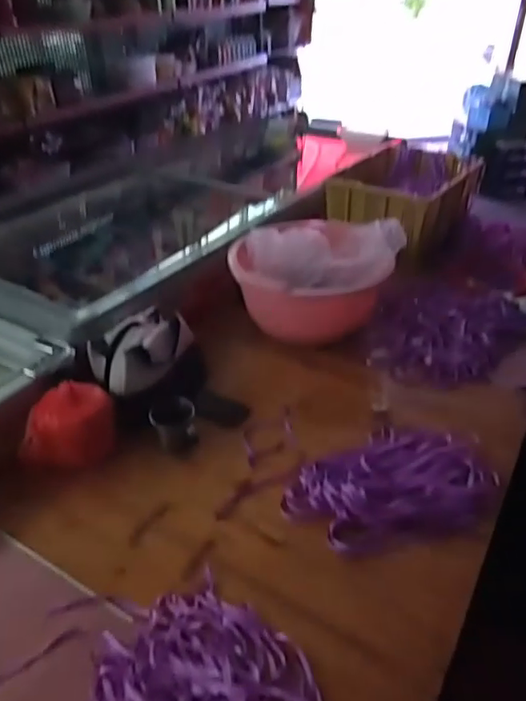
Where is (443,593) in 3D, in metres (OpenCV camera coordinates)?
(0.259, 0.348, 0.775)

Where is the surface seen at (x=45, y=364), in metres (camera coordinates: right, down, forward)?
(-0.440, 0.028, 1.118)

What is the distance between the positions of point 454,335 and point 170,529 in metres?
0.820

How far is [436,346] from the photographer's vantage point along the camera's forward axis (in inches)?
52.02

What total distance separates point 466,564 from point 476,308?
0.814m

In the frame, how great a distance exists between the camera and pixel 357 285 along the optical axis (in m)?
1.272

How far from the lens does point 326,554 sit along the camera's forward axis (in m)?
0.857

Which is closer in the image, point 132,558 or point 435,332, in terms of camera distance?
point 132,558

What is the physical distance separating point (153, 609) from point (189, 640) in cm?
7.8

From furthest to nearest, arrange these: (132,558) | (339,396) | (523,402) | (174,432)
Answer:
(339,396) → (523,402) → (174,432) → (132,558)

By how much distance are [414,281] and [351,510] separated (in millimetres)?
818

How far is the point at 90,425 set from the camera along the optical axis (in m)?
0.999

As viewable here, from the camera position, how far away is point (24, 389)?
3.453ft

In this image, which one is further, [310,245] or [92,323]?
[310,245]

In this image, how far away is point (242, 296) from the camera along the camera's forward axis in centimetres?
136.2

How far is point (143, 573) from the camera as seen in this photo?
866 millimetres

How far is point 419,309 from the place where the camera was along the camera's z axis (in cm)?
143.4

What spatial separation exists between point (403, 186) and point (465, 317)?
72.3 cm

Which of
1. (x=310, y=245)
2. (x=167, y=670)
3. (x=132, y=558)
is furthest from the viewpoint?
(x=310, y=245)

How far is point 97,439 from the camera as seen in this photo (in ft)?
3.327

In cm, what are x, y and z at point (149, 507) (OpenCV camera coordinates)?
(-19.9, 27.6, 96.3)

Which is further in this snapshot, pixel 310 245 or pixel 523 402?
pixel 310 245

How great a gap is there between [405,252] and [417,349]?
1.325 feet
